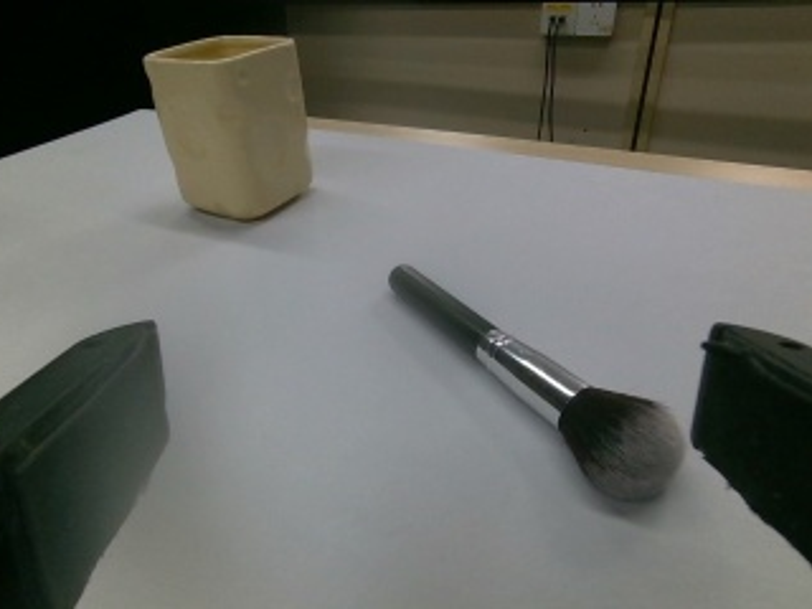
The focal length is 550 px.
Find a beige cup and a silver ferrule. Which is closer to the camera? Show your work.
Beige cup: pixel (227, 87), depth ~ 33.3 cm
Silver ferrule: pixel (534, 374), depth ~ 21.8 cm
Depths: 21.8 < 33.3
Closer to the camera: silver ferrule
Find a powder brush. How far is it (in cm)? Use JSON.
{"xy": [617, 427], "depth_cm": 18.1}
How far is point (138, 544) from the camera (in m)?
0.186
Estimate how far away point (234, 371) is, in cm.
25.7
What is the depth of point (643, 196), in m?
0.380
